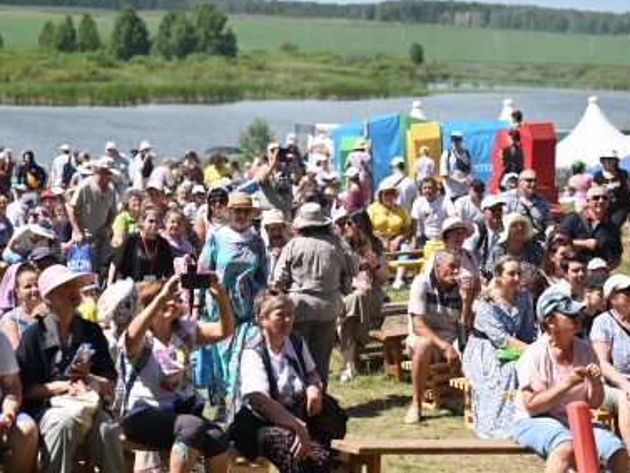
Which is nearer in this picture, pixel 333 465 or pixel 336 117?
pixel 333 465

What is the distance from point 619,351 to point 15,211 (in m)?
11.0

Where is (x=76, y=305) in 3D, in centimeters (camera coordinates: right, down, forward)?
(-121, 35, 719)

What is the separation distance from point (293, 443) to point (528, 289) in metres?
3.04

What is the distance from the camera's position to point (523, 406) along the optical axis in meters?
7.34

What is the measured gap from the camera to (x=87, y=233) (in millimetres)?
13796

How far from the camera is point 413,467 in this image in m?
8.82

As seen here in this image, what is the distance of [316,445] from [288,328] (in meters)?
0.62

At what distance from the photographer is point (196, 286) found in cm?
743

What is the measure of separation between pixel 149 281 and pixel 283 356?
0.81m

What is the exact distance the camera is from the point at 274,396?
735 centimetres

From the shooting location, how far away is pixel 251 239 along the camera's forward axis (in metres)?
9.74

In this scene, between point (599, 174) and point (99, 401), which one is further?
point (599, 174)

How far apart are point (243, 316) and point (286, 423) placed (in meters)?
2.46

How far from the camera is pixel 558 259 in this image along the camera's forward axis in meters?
10.6

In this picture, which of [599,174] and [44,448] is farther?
[599,174]

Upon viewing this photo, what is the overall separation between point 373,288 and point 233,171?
1321 centimetres

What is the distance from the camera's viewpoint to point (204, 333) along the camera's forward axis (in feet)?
24.9

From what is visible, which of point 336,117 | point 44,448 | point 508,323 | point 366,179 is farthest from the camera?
point 336,117

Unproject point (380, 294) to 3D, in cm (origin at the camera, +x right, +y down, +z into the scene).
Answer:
(54, 48, 1171)

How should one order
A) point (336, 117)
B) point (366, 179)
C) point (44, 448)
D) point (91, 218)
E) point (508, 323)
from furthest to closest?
1. point (336, 117)
2. point (366, 179)
3. point (91, 218)
4. point (508, 323)
5. point (44, 448)

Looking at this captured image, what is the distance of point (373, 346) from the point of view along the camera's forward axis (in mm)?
12399

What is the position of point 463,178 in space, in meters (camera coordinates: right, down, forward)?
(2.01, -0.79, 19.22)
